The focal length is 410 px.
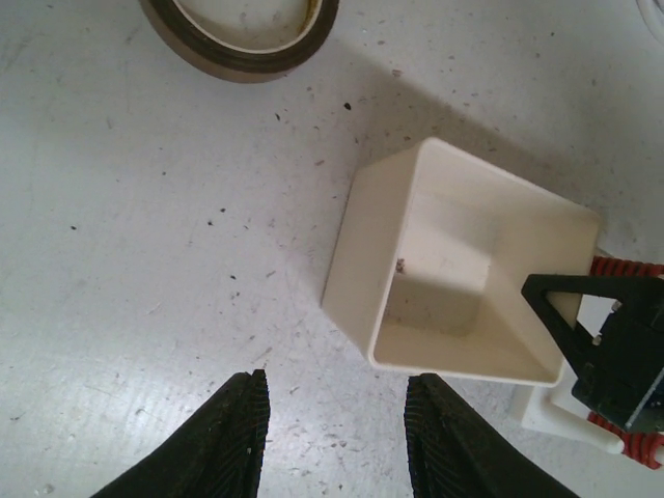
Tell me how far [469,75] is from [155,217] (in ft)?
0.734

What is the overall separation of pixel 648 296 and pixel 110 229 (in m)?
0.257

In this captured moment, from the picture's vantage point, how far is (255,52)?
7.67 inches

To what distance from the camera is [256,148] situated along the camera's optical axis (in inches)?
8.66

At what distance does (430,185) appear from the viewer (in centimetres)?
25.5

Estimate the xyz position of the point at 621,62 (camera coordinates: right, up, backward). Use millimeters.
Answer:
(248, 167, -349)

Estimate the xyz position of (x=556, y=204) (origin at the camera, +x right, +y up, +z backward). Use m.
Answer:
(0.128, 0.029, -0.235)

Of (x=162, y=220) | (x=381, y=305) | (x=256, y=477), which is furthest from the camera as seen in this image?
(x=162, y=220)

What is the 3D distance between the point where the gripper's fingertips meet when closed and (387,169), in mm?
139

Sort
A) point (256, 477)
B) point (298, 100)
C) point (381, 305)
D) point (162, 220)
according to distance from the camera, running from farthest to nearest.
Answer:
point (298, 100) → point (162, 220) → point (381, 305) → point (256, 477)

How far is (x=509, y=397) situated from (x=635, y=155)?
0.254 meters

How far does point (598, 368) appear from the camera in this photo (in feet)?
0.657

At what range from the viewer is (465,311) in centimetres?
29.8

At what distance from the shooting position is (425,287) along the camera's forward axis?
0.279m

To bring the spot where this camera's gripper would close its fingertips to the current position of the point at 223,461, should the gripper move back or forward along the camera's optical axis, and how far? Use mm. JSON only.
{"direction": "back", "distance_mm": 33}

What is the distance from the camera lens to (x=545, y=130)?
318 millimetres

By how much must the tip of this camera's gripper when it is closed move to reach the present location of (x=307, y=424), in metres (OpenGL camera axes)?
(-0.020, -0.075, -0.162)

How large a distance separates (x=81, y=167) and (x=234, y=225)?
76 mm

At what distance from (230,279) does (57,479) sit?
13.0cm

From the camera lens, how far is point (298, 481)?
259mm

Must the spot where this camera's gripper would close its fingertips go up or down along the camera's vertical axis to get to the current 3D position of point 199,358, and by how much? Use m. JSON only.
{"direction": "down", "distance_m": 0.024}

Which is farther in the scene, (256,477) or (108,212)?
(108,212)

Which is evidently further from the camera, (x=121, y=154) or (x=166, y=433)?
(x=166, y=433)

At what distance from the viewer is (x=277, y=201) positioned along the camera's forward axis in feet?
0.750

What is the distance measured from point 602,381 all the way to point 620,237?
9.45 inches

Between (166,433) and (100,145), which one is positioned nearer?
(100,145)

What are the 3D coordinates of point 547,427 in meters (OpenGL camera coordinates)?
(0.174, -0.145, -0.334)
